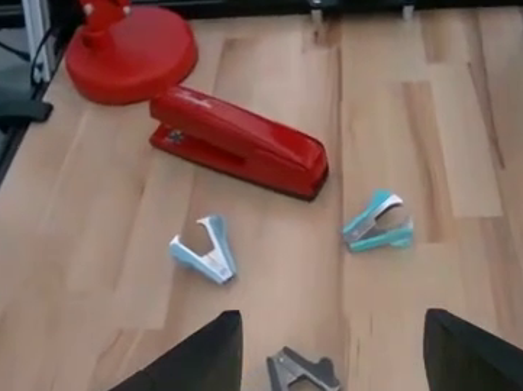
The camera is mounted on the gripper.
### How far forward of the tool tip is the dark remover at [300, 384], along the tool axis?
0.181 metres.

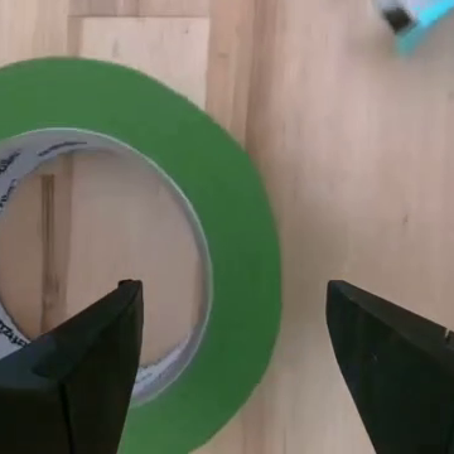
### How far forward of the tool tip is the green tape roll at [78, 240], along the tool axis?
0.031 metres.

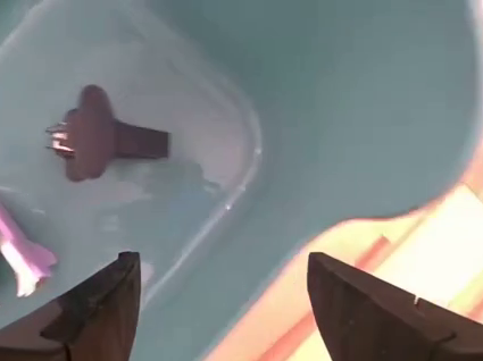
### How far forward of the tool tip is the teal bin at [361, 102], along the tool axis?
0.020 metres.

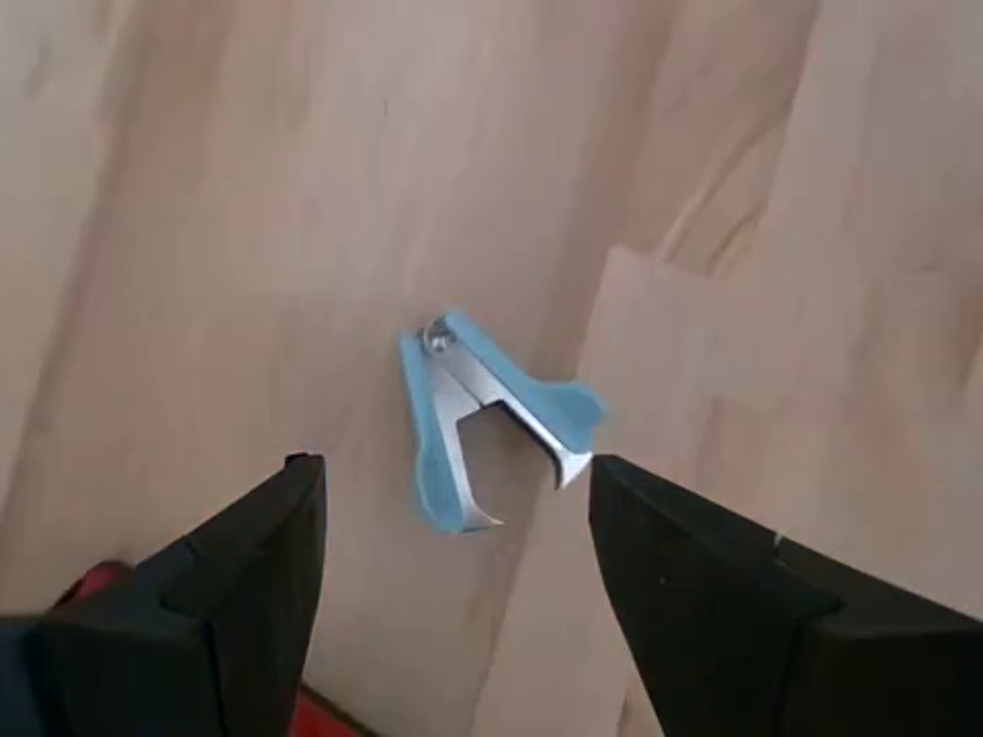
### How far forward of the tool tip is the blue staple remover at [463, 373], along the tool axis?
0.067 metres.

